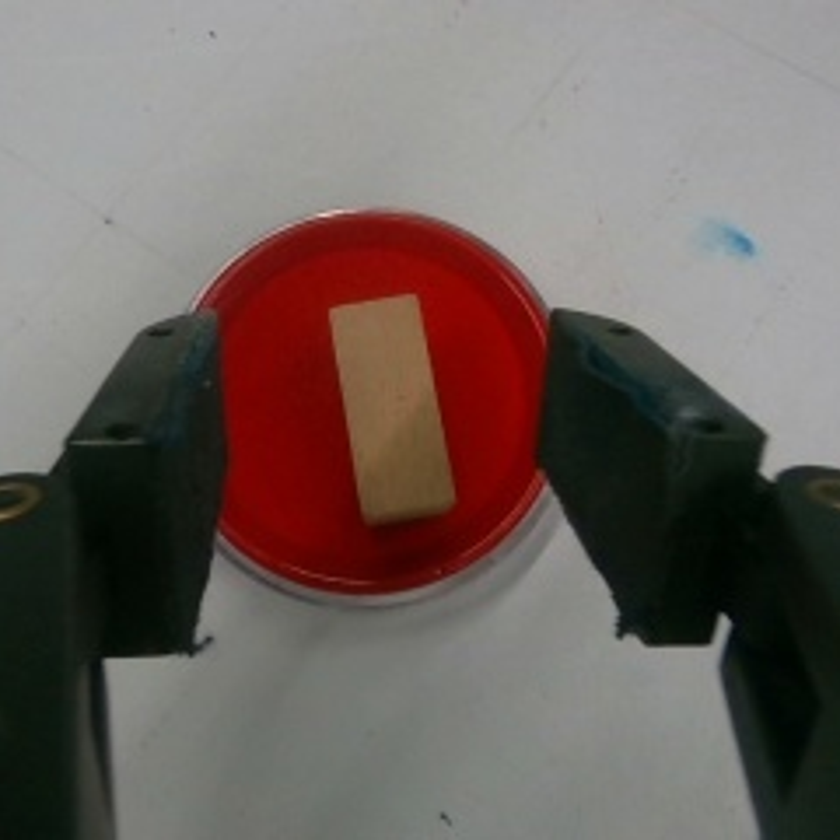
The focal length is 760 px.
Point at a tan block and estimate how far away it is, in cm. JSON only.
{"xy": [390, 407], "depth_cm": 12.1}
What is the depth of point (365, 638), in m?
0.150
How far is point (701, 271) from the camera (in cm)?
16.4
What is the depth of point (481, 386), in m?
0.147
